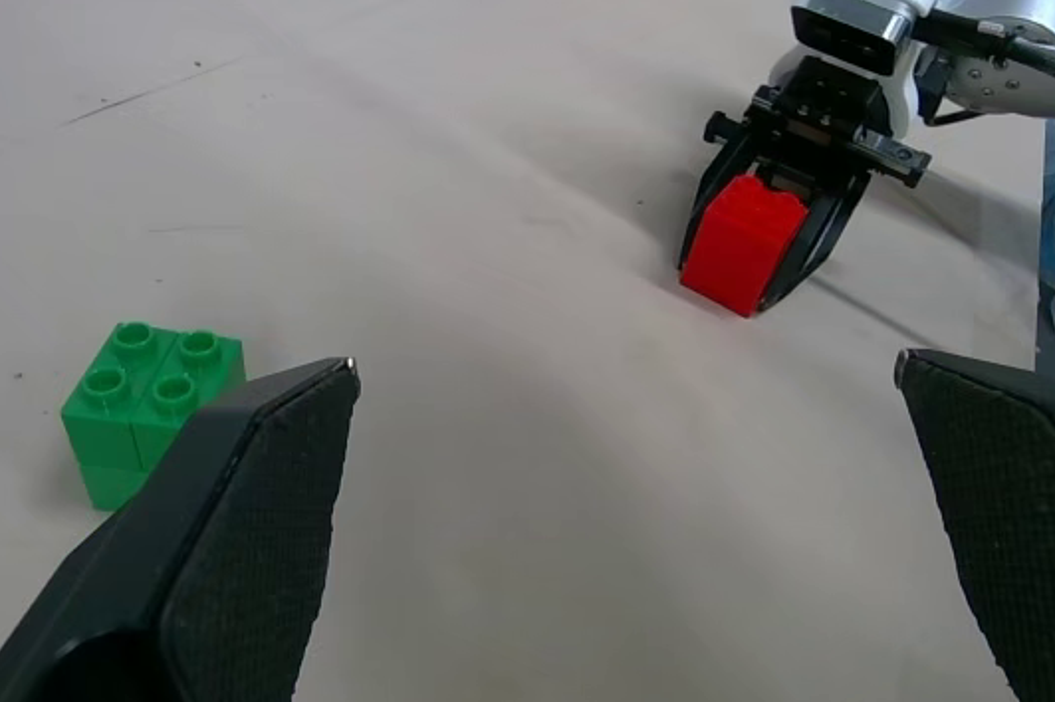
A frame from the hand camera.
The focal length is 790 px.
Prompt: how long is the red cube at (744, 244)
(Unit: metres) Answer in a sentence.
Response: At full length, the red cube at (744, 244) measures close to 0.047 m.

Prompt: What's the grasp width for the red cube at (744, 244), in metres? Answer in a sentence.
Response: The width across the red cube at (744, 244) works out to 0.032 m.

